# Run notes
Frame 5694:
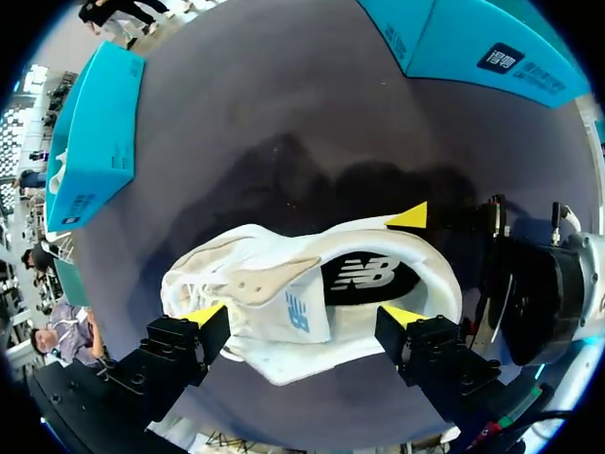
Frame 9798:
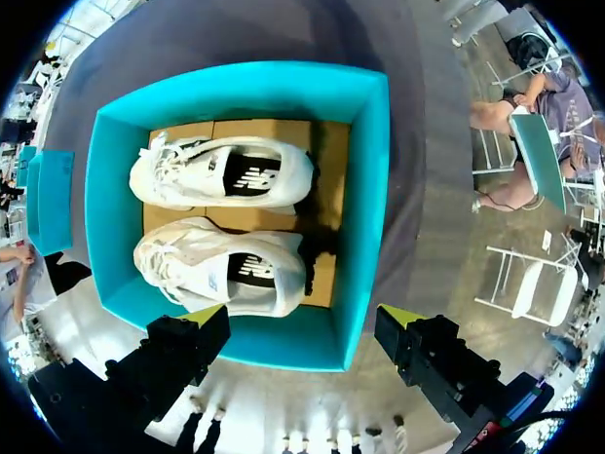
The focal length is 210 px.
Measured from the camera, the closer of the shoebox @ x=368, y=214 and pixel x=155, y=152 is the shoebox @ x=368, y=214.
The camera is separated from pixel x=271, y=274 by 10.2 inches.
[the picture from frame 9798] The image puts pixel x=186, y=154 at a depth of 7.6 inches.
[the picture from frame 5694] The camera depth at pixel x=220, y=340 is 3.7 inches.
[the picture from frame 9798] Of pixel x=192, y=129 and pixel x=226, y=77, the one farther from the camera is pixel x=192, y=129.
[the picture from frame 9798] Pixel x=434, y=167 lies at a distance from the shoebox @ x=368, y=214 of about 8.4 inches.
